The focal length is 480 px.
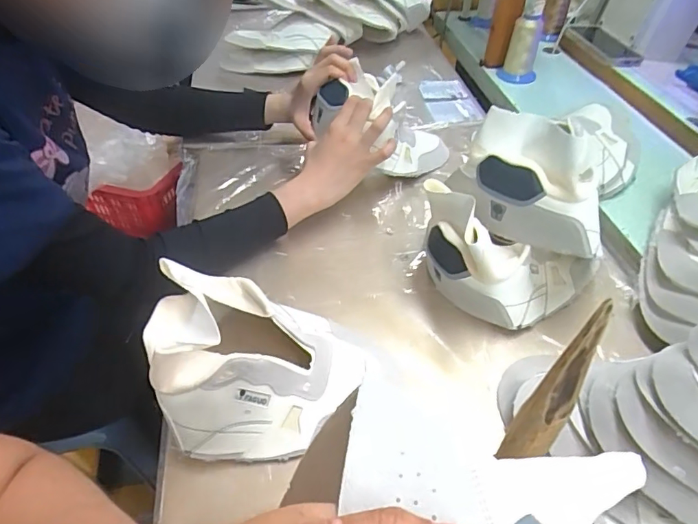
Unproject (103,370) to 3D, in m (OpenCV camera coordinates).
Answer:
(-0.317, 0.140, 0.624)

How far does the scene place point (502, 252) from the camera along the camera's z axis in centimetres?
51.0

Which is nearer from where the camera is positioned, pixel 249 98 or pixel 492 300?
pixel 492 300

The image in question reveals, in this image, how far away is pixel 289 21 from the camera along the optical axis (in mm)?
962

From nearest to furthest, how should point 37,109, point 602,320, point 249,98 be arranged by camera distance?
point 602,320 → point 37,109 → point 249,98

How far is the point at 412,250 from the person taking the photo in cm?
60.9

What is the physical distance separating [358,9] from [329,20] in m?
0.067

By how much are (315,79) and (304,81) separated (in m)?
0.018

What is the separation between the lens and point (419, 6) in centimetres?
100.9

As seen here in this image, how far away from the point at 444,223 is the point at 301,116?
0.297m

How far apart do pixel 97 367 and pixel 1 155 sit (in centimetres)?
32.4

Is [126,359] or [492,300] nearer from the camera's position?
[492,300]

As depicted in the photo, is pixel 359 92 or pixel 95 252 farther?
pixel 359 92

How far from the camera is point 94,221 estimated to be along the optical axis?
0.480 m

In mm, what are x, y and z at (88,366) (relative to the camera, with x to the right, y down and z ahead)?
(-330, 133, 613)

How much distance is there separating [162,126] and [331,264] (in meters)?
0.383

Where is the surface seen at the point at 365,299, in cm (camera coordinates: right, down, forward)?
(1.9, 4.3, 55.0)

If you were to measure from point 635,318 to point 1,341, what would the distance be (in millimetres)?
707

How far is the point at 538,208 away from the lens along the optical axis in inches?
18.41

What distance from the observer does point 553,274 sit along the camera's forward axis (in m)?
0.558

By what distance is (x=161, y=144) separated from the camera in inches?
41.55

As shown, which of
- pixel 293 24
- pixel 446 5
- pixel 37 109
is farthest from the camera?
pixel 446 5

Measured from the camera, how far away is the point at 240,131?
782 millimetres
